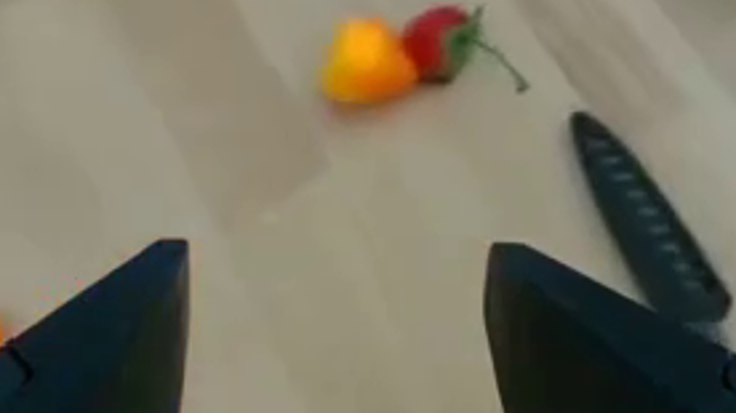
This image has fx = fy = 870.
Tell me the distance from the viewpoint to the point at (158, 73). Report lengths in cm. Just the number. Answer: 33.0
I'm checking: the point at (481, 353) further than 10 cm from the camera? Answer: yes
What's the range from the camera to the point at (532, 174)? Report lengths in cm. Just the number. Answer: 32.1
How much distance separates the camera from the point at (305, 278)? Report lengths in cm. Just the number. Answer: 30.9
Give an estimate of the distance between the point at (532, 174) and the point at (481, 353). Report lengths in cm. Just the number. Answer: 6.7
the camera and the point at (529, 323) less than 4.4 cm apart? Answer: no
